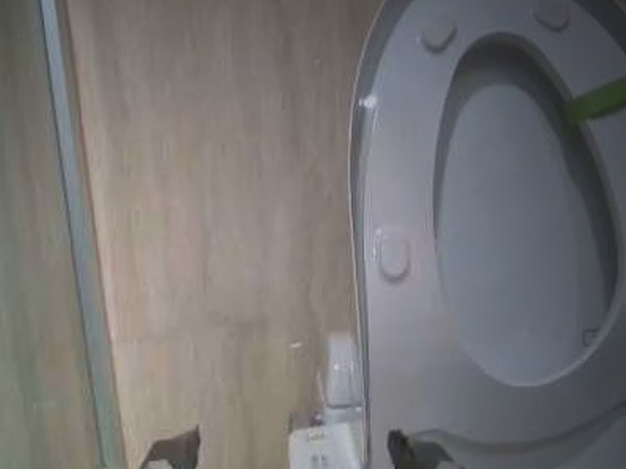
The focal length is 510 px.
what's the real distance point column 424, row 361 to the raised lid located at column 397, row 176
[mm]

around 165 millimetres

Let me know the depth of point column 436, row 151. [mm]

around 615 millimetres

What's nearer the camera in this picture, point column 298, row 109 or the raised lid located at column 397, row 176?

the raised lid located at column 397, row 176

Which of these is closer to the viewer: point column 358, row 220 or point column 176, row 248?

point column 358, row 220

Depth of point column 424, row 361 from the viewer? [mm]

around 559 millimetres

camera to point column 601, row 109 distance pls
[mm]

around 608 millimetres

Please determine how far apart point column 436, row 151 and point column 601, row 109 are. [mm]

around 185 millimetres

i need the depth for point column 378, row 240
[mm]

around 577 millimetres

